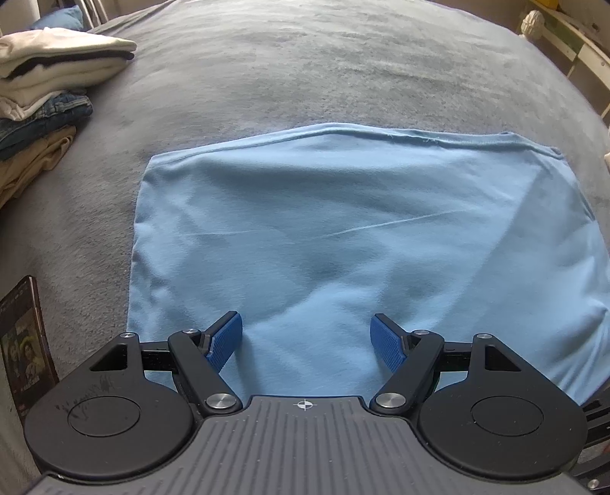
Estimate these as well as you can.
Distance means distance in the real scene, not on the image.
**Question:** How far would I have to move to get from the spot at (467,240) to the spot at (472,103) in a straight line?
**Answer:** 224 mm

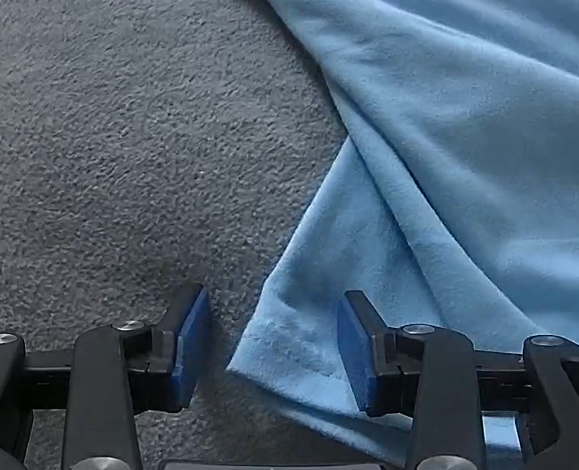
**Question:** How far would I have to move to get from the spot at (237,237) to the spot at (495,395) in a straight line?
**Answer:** 93 mm

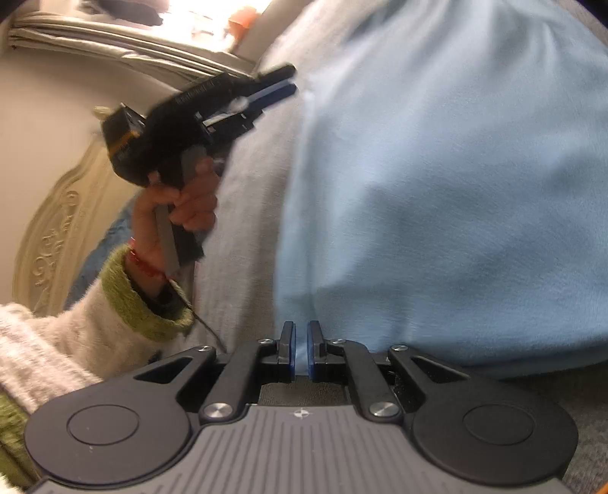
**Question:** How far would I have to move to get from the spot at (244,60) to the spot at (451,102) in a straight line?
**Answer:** 1790 mm

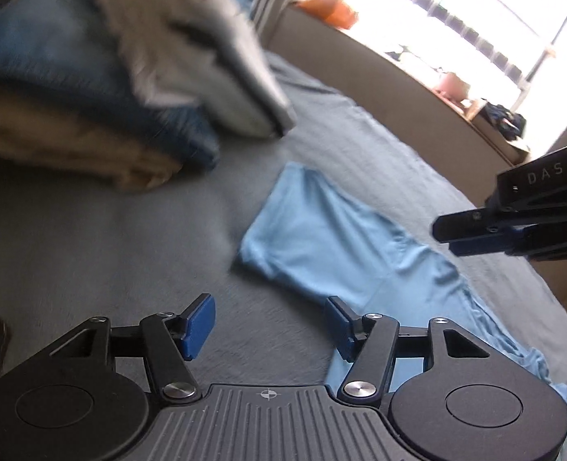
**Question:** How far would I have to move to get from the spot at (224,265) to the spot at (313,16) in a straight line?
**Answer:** 1434 mm

